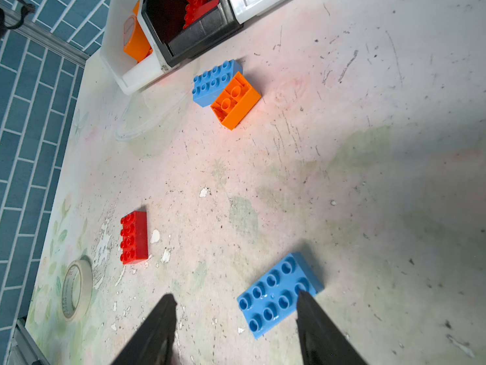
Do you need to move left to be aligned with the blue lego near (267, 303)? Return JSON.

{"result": false}

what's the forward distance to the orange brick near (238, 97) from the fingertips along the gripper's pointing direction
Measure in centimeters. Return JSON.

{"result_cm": 18.6}

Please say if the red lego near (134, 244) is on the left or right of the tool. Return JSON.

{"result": "left"}

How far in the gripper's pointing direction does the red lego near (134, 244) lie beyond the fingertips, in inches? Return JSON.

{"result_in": 6.5}

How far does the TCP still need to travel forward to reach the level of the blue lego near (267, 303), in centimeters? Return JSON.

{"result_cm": 5.1}

